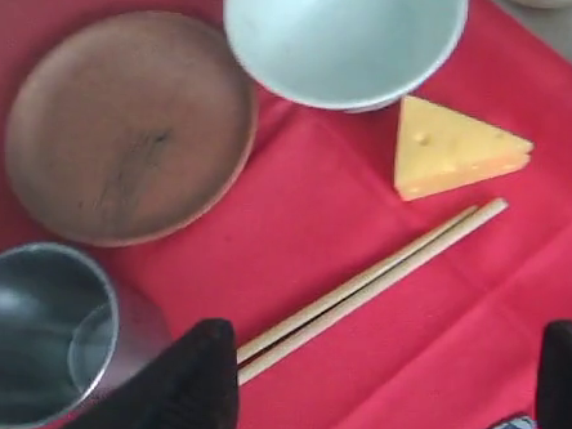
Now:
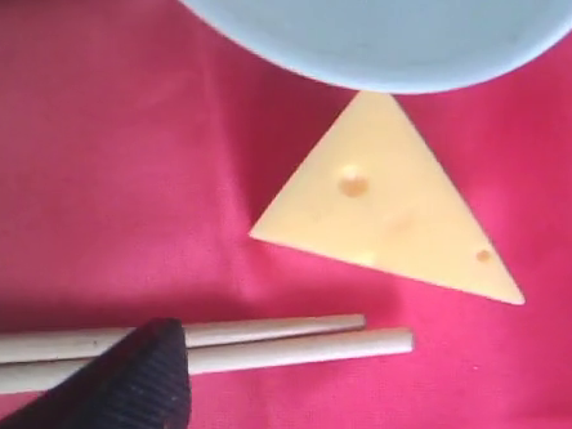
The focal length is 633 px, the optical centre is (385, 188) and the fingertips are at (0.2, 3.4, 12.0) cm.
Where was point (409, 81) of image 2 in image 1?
[413, 77]
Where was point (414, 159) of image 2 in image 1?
[441, 114]
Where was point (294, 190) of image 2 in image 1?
[399, 158]
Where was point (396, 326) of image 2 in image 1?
[492, 199]
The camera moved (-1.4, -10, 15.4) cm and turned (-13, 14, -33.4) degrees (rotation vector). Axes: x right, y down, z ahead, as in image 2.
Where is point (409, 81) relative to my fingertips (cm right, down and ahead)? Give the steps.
Match in image 1: (413, 77)
Lens distortion: small
With the camera's turn undone = (413, 77) rotated by (13, -14, 33.4) degrees = (366, -82)
Disparity in y = -82 - 81 = -163 px
Pixels from centre = -82 - 188 = -270 px
Depth = (focal length * move down - pixels from centre * move ahead) / disparity = (633 * (-10) - (-270) * 15.4) / (-163) = (-6330 - (-4158)) / (-163) = -2172 / (-163) = 13.3 cm
Right of the camera = (x - centre x) * depth / focal length = (409 - 385) * 13.3 / 633 = 0.5 cm
Down from the camera = (y - centre y) * depth / focal length = (81 - 188) * 13.3 / 633 = -2.2 cm
From the fingertips = (right, down, depth) - fingertips = (0.5, -2.2, 13.3) - (0.2, 3.4, 12.0) = (0.3, -5.6, 1.3) cm
Between the fingers? no
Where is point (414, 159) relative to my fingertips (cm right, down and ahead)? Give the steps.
Match in image 1: (441, 114)
Lens distortion: small
With the camera's turn undone = (441, 114) rotated by (13, -14, 33.4) degrees = (368, -29)
Disparity in y = -29 - 159 = -188 px
Pixels from centre = -29 - 188 = -217 px
Depth = (focal length * move down - pixels from centre * move ahead) / disparity = (633 * (-10) - (-217) * 15.4) / (-188) = (-6330 - (-3341.8)) / (-188) = -2988.2 / (-188) = 15.9 cm
Right of the camera = (x - centre x) * depth / focal length = (414 - 385) * 15.9 / 633 = 0.7 cm
Down from the camera = (y - centre y) * depth / focal length = (159 - 188) * 15.9 / 633 = -0.7 cm
From the fingertips = (right, down, depth) - fingertips = (0.7, -0.7, 15.9) - (0.2, 3.4, 12.0) = (0.5, -4.1, 3.9) cm
Between the fingers? no
